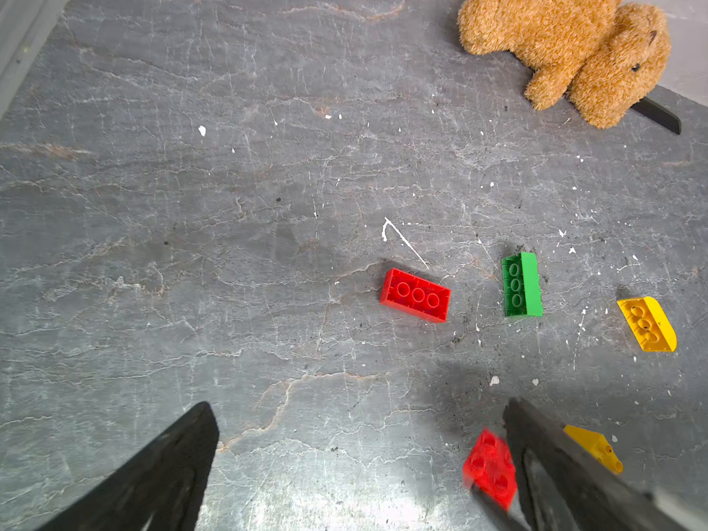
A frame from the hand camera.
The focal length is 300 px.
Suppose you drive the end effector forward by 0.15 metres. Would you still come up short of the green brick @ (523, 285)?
yes

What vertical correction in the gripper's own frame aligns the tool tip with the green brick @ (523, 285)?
0.083 metres down

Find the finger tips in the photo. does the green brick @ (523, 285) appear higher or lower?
higher

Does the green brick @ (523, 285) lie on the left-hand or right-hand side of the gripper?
right

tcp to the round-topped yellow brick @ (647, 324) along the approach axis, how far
about 0.223 metres

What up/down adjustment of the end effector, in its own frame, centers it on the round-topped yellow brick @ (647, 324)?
0.147 metres down

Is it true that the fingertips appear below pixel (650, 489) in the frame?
no

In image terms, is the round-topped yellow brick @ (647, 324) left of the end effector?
no

